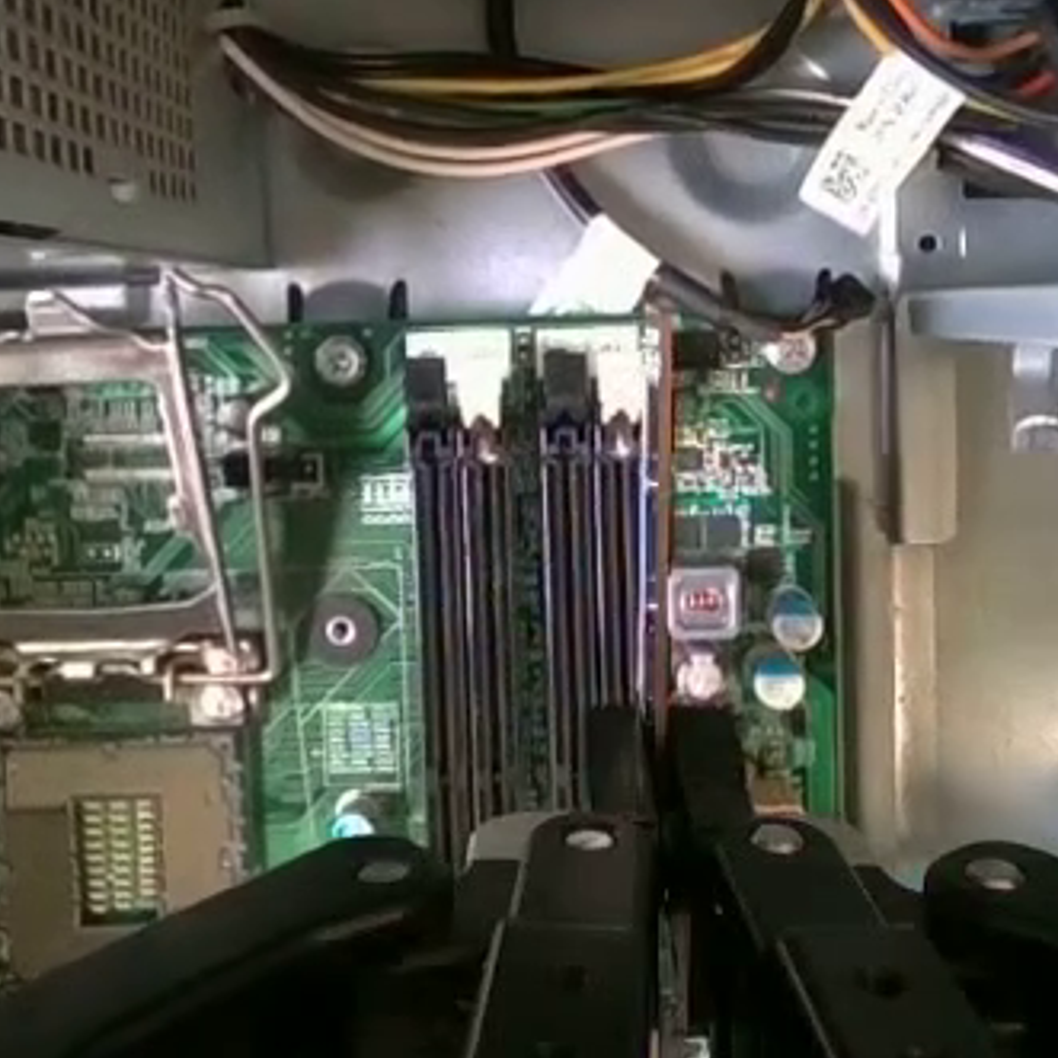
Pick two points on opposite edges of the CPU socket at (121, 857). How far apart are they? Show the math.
True size ~ 3.9 cm
Edges: (2, 860), (241, 855)
Size in the image = sqrt((241 - 2)**2 + (860 - 855)**2) = 239 px
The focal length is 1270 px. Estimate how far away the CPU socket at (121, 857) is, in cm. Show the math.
Depth = focal length * true size / size in the image = 1270 * 3.9 / 239 = 20.7 cm
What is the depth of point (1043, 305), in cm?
14.6
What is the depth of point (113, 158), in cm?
13.9
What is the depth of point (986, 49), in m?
0.182
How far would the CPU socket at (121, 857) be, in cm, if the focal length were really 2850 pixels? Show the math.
Depth = focal length * true size / size in the image = 2850 * 3.9 / 239 = 46.5 cm
